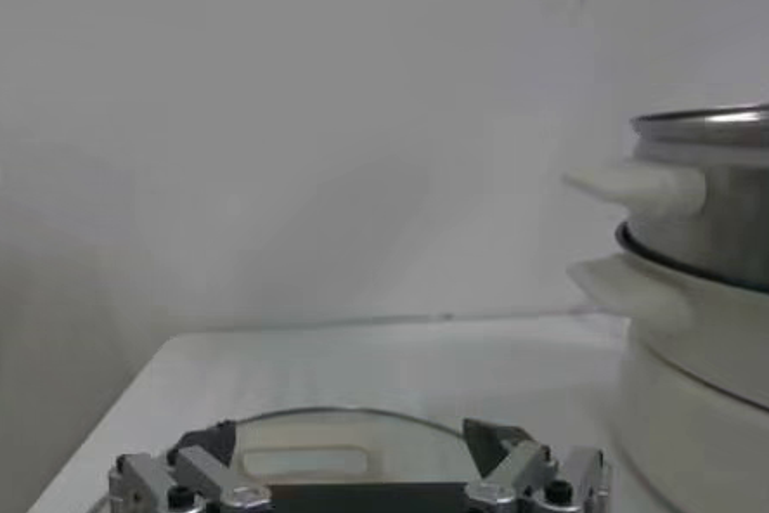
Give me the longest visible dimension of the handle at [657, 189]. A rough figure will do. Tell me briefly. Roughly 8 centimetres.
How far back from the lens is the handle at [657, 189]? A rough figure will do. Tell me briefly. Roughly 28 centimetres.
